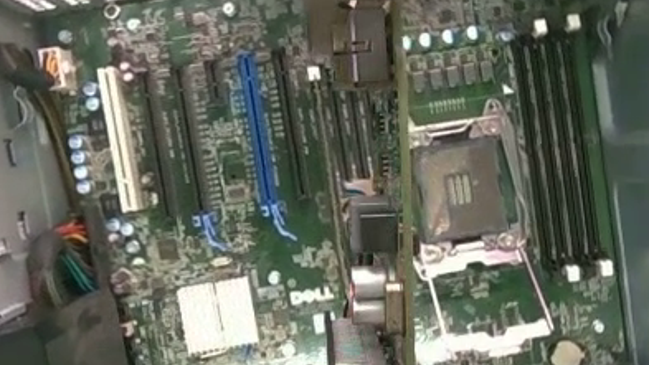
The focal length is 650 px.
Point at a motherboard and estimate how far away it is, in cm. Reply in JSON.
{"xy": [222, 154], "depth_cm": 39.4}
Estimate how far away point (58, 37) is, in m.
0.388
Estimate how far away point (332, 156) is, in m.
0.394
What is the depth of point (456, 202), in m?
0.397
